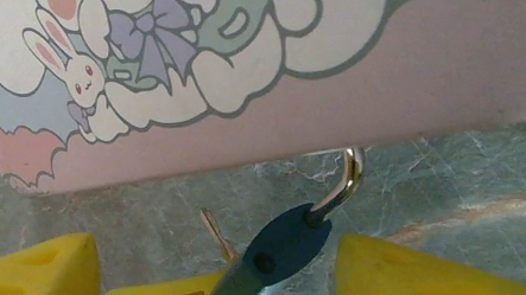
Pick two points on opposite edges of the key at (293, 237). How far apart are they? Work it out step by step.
Actual size ≈ 1.1 cm
Edges: (275, 218), (313, 257)
Apparent size = √((313 - 275)² + (257 - 218)²) = 54 px
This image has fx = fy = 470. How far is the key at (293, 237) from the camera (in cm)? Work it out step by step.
Distance = focal length × actual size / apparent size = 470 × 1.1 / 54 = 9.6 cm
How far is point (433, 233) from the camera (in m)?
0.14
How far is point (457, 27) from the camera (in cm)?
5.5
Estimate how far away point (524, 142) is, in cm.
11.5
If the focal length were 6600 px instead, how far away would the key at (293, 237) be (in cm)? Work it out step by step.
Distance = focal length × actual size / apparent size = 6600 × 1.1 / 54 = 134.4 cm
